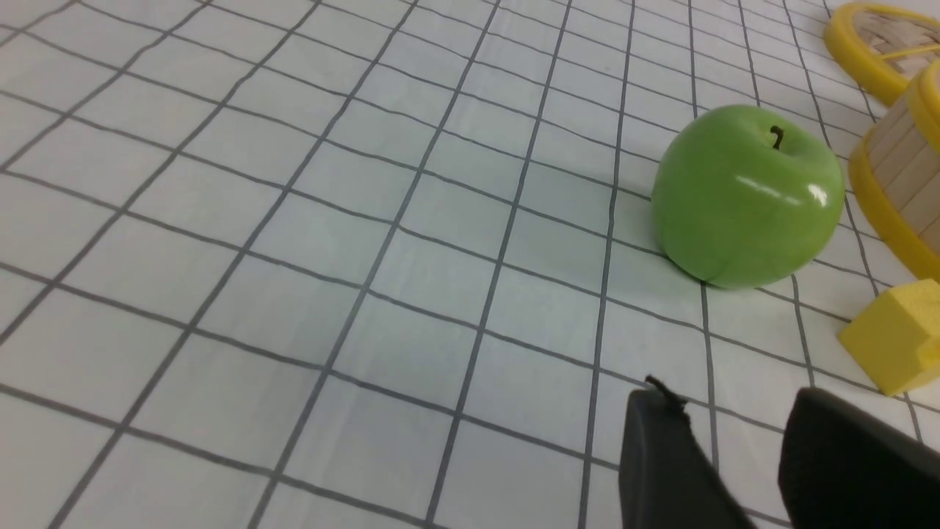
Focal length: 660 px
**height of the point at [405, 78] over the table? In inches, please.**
0.0

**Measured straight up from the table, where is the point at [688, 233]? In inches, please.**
1.1

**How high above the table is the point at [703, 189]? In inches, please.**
1.9

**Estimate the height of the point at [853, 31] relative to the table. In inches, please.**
0.7

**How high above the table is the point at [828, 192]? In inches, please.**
2.5

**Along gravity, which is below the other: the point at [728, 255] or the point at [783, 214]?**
point at [728, 255]

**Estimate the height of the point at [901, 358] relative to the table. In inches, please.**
0.7

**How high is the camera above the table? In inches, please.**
7.9

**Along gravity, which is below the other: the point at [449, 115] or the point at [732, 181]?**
point at [449, 115]

